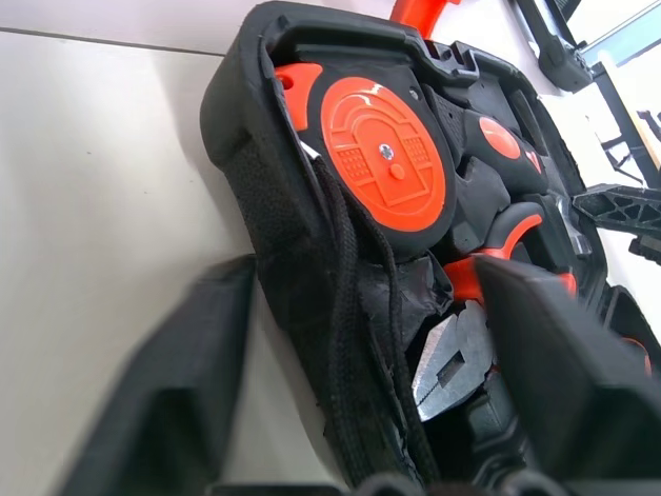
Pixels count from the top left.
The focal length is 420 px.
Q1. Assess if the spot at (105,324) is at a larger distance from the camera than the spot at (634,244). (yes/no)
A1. No

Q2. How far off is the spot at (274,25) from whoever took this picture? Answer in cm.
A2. The camera is 10.7 centimeters from the spot at (274,25).

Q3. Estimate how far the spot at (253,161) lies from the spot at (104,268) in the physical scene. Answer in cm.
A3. I get 4.0 centimeters.

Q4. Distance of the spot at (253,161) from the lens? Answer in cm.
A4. The depth is 9.8 centimeters.

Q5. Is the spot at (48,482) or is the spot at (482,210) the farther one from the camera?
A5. Probably the spot at (482,210).

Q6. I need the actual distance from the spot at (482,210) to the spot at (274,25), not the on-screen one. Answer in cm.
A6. Around 10.1 centimeters.

